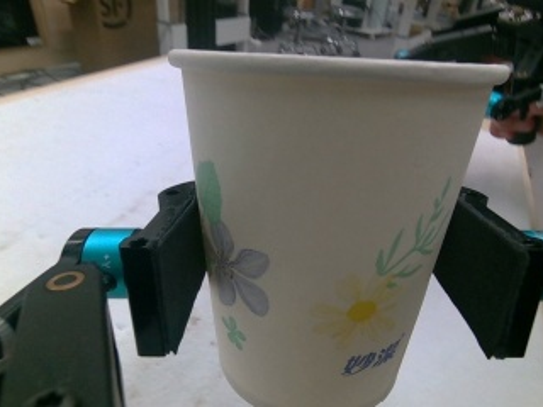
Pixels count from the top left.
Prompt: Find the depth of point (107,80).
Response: 18.7 inches

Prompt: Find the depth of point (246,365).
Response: 3.6 inches

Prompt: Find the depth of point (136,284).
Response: 2.9 inches

